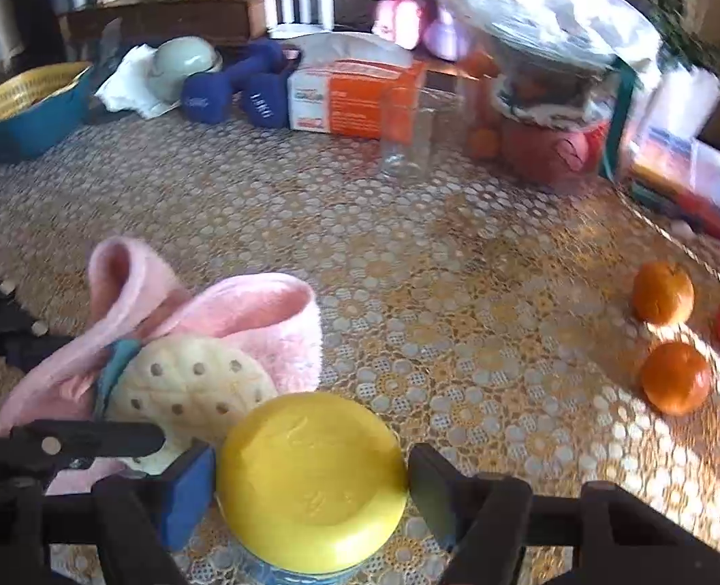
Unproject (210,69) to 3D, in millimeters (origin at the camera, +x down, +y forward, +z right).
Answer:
(-282, 573, -179)

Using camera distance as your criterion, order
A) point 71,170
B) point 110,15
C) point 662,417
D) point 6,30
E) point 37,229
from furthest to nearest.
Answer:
point 6,30, point 110,15, point 71,170, point 37,229, point 662,417

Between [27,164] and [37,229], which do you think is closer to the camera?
[37,229]

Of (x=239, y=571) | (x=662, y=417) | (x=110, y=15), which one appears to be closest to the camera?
(x=239, y=571)

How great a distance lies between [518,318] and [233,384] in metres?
0.228

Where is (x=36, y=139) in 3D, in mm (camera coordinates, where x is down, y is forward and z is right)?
(-193, 498, -379)

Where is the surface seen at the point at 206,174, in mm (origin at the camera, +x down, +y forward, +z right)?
(-118, 473, -148)

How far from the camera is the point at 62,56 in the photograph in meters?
2.145

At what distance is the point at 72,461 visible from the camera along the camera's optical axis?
0.497ft

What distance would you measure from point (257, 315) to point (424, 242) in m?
0.222

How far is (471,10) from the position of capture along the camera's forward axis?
36.1 cm

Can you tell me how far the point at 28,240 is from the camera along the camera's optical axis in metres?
0.404

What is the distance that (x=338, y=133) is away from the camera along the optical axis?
51.7 cm

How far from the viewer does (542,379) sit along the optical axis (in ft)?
1.011

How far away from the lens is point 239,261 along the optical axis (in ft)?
1.249

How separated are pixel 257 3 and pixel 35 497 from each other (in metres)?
2.032

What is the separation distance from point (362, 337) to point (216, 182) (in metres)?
0.232

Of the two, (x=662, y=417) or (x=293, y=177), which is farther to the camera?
(x=293, y=177)

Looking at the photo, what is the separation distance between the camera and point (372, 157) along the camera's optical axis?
0.494m

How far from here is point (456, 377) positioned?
0.308 m

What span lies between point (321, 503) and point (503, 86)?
0.442m

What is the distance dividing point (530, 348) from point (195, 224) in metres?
0.283

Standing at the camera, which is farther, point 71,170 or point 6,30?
point 6,30
